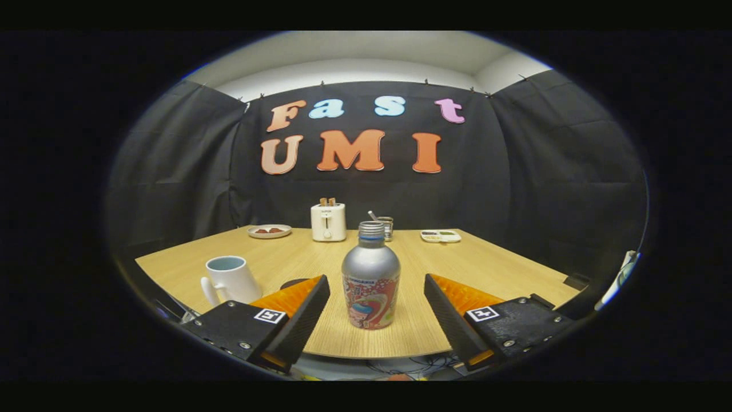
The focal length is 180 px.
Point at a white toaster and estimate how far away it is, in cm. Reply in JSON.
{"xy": [328, 222], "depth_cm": 73.8}
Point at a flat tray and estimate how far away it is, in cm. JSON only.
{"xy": [440, 235], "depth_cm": 74.7}
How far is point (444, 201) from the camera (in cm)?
92.1
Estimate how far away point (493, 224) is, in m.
0.893
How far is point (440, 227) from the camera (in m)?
0.941
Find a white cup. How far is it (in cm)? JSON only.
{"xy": [230, 279], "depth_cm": 20.0}
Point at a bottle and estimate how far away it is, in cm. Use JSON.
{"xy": [370, 281], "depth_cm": 19.3}
